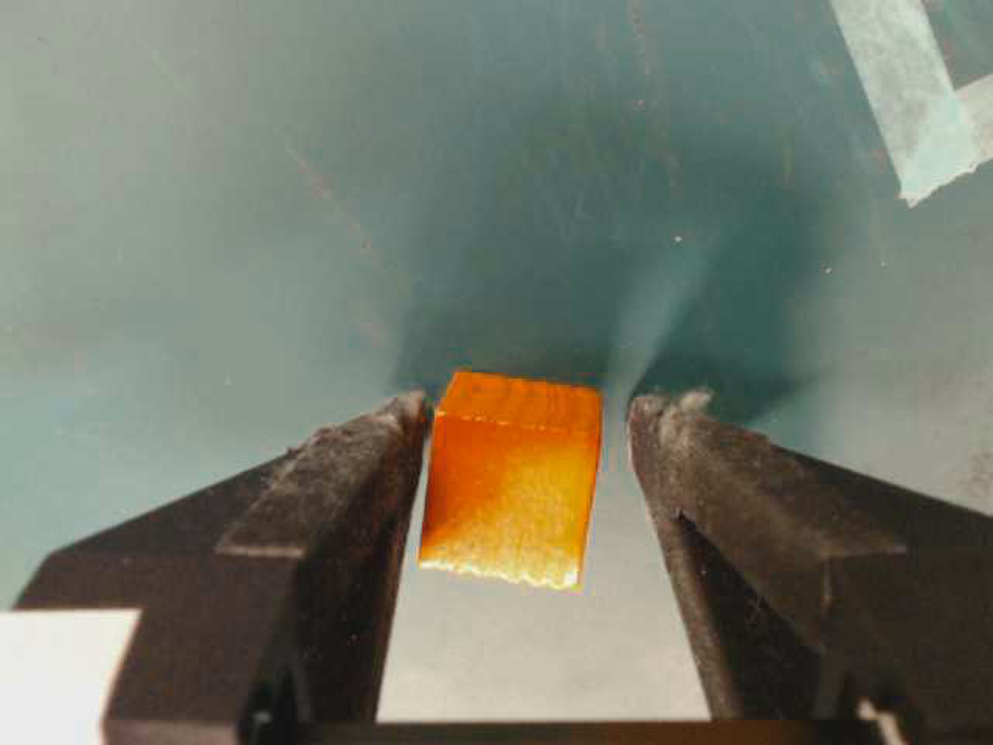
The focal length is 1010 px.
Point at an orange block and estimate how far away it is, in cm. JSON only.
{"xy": [512, 477], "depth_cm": 14.7}
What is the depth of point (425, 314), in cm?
16.6
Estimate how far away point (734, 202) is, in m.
0.155
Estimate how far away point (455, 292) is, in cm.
16.5
